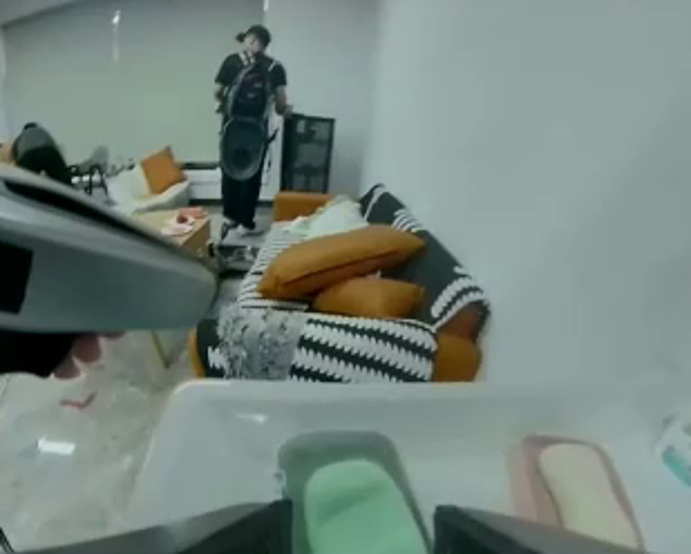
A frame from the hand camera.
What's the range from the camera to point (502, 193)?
Point (502, 193) sits about 73.4 centimeters away.
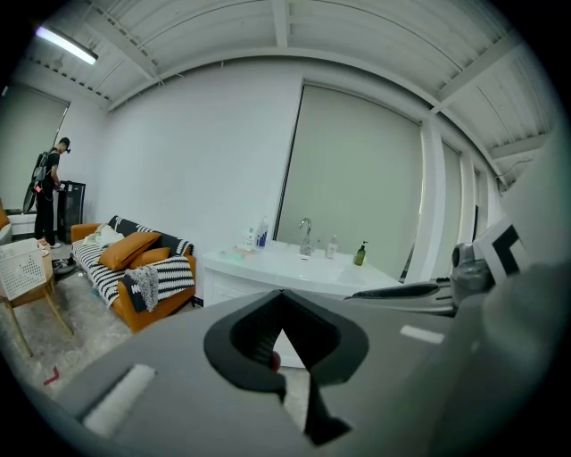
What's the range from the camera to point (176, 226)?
Point (176, 226) sits about 106.6 centimeters away.
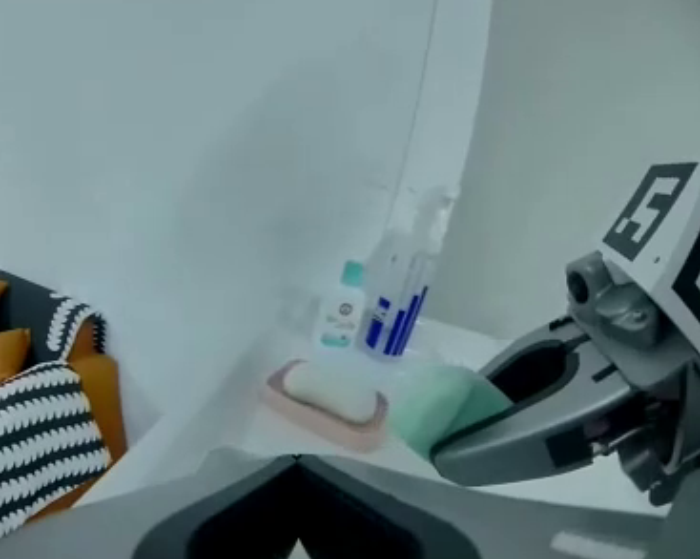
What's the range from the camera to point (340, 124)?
Point (340, 124) sits about 44.7 centimeters away.
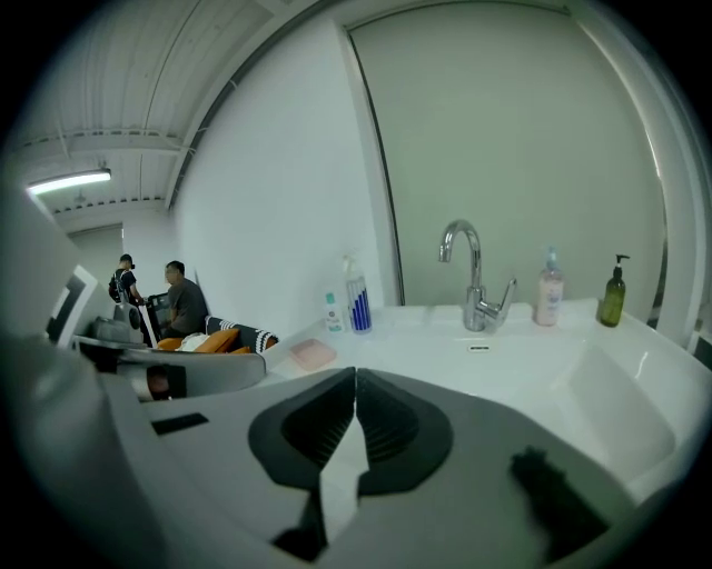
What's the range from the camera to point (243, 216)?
Point (243, 216) sits about 83.7 centimeters away.
